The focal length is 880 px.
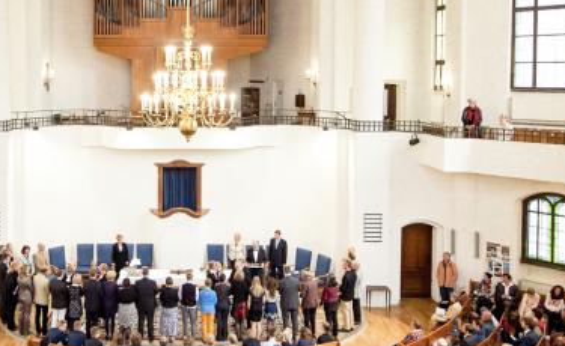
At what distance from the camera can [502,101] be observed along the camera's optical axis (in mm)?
19664

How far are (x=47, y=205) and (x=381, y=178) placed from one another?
777cm

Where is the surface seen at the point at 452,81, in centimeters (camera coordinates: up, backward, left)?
(204, -2030, -379)

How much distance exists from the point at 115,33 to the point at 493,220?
9.77 m

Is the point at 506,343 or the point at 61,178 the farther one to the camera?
the point at 61,178

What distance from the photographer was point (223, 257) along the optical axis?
20894mm

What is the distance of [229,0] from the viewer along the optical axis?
21395 millimetres

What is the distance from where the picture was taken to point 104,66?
22543mm

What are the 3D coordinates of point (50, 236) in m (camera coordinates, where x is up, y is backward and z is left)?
(-1.52, -20.45, 5.52)

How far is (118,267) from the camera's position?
1790 centimetres

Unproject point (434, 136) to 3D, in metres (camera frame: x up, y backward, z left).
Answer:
(0.78, -19.15, -3.20)

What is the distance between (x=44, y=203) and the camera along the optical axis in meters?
20.3

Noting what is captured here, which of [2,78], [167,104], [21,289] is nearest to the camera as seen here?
[167,104]

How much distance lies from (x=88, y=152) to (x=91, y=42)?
3254 millimetres

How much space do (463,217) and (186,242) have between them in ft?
21.1

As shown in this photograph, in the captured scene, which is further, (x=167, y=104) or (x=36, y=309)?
(x=36, y=309)

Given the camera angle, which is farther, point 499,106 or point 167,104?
point 499,106

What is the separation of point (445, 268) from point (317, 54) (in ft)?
18.9

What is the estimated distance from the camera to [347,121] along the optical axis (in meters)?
20.3

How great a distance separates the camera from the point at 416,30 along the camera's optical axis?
21.8 metres

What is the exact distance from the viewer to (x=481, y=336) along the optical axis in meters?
14.2

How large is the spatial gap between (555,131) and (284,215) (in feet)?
22.7

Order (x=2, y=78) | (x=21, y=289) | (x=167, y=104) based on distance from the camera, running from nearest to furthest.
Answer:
1. (x=167, y=104)
2. (x=21, y=289)
3. (x=2, y=78)
